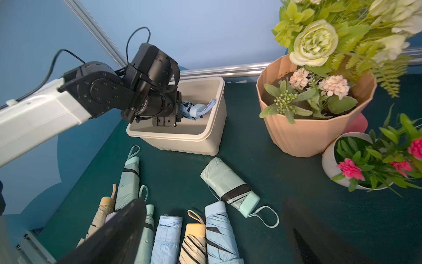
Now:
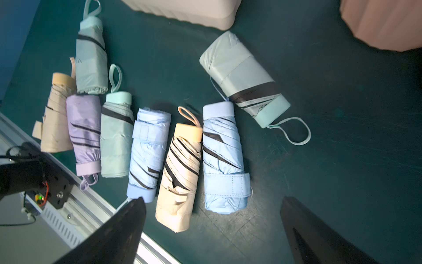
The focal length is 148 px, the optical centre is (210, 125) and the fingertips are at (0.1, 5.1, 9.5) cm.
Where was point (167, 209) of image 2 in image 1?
out of view
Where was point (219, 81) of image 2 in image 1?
[213, 187]
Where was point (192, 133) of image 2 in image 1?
[198, 230]
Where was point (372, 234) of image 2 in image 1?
out of view
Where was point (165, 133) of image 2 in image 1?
[178, 233]
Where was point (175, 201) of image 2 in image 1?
out of view
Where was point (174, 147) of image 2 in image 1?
[185, 244]
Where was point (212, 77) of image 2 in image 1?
[209, 185]
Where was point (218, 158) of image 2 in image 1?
[218, 247]
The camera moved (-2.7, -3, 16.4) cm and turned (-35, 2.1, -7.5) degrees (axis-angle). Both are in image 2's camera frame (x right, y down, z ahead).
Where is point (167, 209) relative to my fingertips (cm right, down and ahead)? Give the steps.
Same point in image 1: out of view, so can't triangulate
Depth ≈ 23.9 cm
Right of the camera ≈ -7.0 cm
Down from the camera ≈ 12.6 cm
From the fingertips = (right, down, depth) - fingertips = (-7.0, 12.6, 23.9) - (0.1, 5.1, 9.5) = (-7.1, 7.5, 14.4) cm
Is that point where the fingertips would close? no
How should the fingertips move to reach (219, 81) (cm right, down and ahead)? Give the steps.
Same point in image 1: (213, 187)
Lens distortion: small
Corrected for the turn = (213, 187) rotated by (35, -2.1, 7.5) degrees = (206, 93)
Disparity in x = 206 - 219 = -13 px
Pixels from centre = 206 - 210 = -4 px
Depth = (focal length × move right - pixels from centre × move ahead) / disparity = (148 × (-2.7) - (-4) × 16.4) / (-13) = (-399.6 - (-65.6)) / (-13) = -334 / (-13) = 25.7 cm
Right of the camera ≈ 1.4 cm
Down from the camera ≈ -7.2 cm
From the fingertips = (right, down, depth) - fingertips = (1.4, -7.2, 25.7) - (0.1, 5.1, 9.5) = (1.3, -12.3, 16.2) cm
Is that point where the fingertips would close? no
